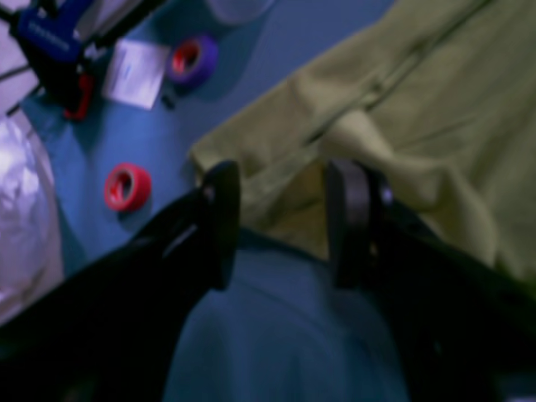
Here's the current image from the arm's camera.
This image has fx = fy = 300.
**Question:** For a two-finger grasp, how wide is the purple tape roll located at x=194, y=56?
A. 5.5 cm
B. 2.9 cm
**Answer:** A

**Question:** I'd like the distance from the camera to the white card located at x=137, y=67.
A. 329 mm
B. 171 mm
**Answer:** A

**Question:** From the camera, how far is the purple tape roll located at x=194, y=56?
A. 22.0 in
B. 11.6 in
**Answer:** B

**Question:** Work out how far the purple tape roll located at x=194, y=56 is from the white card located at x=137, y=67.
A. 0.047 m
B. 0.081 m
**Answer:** B

